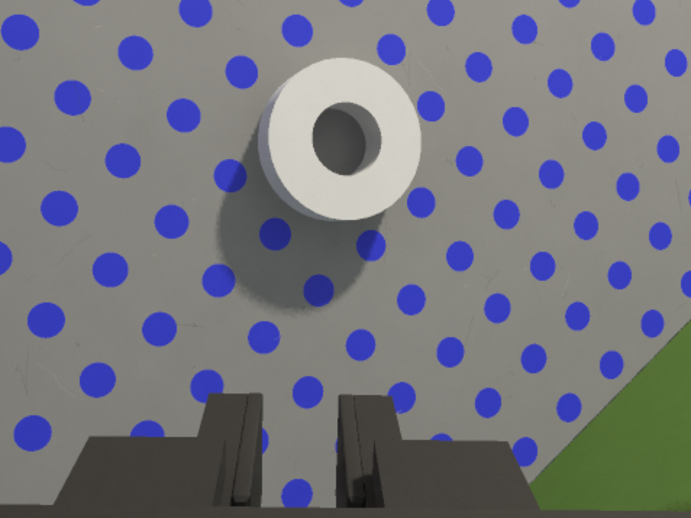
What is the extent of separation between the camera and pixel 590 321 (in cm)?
42.6

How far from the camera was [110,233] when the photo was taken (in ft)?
1.133

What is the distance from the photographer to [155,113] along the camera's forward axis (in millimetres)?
351

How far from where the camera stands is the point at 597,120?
426 mm

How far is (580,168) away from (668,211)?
0.191 feet

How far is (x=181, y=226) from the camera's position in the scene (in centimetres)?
35.5

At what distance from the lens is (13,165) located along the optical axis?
33.2cm

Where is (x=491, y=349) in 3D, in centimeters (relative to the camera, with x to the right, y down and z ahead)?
(7.1, 4.4, 40.7)

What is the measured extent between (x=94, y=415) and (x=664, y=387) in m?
0.794

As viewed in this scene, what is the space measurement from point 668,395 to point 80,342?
788 mm

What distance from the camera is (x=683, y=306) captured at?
44.6 centimetres

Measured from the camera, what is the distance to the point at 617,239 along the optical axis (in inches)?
16.97

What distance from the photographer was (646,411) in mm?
961

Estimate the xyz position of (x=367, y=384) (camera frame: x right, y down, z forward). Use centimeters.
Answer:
(1.0, 5.7, 38.6)

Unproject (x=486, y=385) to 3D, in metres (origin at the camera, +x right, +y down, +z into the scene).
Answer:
(0.068, 0.061, 0.406)
